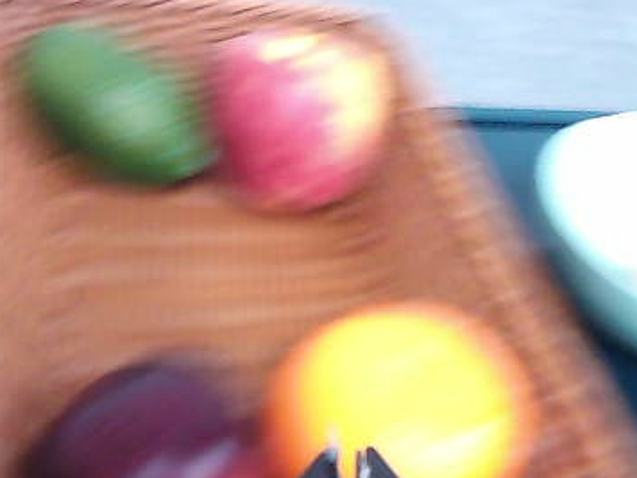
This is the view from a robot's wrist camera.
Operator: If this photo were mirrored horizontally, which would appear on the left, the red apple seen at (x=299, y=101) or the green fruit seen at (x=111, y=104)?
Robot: the red apple
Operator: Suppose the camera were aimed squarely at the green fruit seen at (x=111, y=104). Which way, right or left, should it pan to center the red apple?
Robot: right
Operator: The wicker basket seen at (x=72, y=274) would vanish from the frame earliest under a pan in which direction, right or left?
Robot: right
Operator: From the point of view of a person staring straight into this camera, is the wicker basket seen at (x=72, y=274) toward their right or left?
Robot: right
